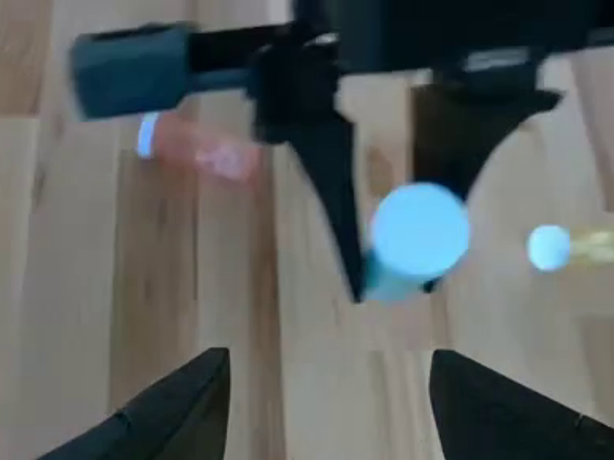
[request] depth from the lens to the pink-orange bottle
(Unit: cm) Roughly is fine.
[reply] Roughly 29 cm.
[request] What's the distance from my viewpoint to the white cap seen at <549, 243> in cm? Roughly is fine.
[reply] The white cap seen at <549, 243> sits about 30 cm away.
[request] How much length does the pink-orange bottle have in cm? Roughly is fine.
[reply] About 7 cm, I think.
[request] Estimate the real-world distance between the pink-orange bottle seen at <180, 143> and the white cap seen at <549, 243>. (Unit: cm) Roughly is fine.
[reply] Around 22 cm, point to point.
